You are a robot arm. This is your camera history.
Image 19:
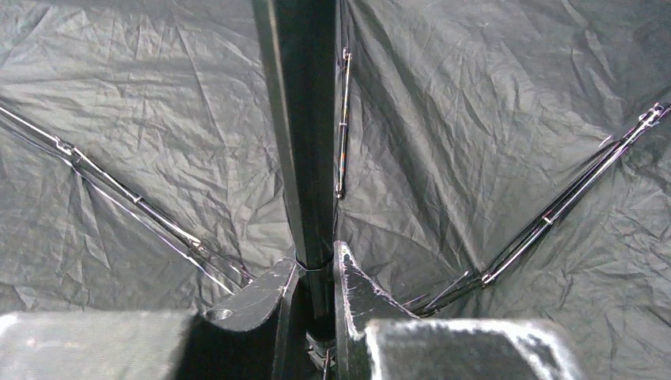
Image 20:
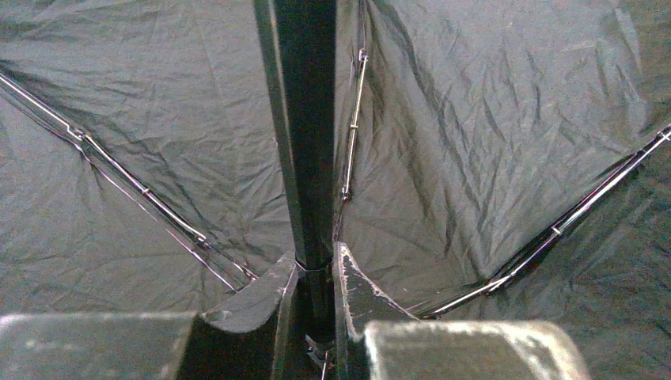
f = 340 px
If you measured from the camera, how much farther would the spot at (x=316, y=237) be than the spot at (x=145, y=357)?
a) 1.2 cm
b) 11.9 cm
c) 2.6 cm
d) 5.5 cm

d)

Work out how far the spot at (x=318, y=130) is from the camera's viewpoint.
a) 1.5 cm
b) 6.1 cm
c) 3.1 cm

b)

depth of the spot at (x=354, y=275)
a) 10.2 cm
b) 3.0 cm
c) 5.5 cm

a)

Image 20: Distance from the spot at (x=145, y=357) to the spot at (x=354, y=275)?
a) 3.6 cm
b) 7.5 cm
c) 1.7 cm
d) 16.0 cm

b)

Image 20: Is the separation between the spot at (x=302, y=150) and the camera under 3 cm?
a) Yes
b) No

b)

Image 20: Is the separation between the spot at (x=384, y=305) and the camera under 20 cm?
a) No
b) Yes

b)

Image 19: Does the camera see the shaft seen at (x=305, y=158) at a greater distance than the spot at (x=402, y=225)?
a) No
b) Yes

a)

